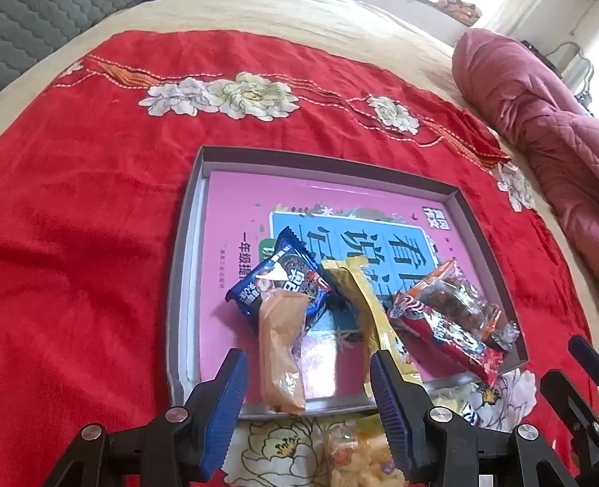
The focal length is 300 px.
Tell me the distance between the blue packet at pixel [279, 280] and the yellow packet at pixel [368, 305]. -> 6.2 cm
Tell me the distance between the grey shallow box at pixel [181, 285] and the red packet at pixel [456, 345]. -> 20.7 cm
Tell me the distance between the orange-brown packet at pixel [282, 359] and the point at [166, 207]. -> 16.1 cm
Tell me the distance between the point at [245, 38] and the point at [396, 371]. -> 59.0 cm
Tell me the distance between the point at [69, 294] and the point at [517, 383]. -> 41.3 cm
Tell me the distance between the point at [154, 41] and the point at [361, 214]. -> 48.7 cm
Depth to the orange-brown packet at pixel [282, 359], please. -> 15.7 cm
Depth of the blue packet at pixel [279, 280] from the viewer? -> 20.2 cm
